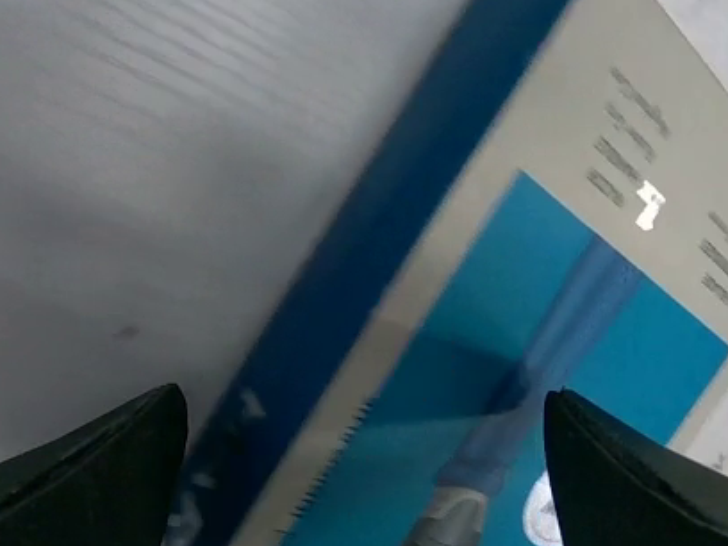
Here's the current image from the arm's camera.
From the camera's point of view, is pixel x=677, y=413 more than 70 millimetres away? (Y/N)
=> Y
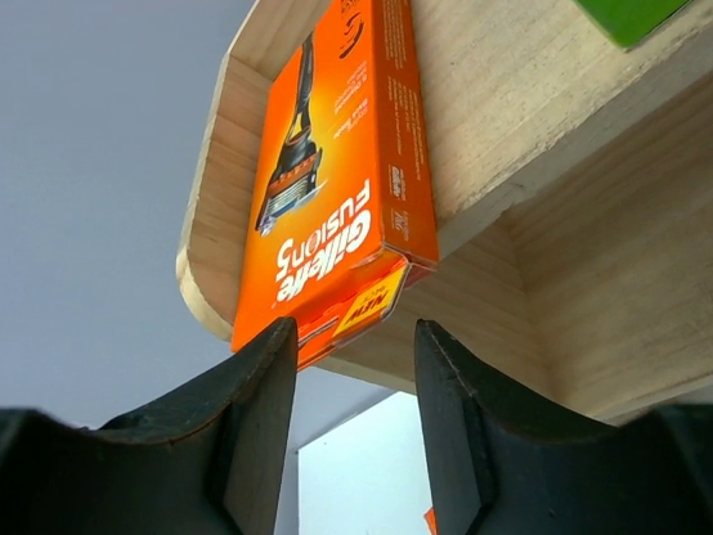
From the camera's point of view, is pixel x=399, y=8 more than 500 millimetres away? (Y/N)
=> N
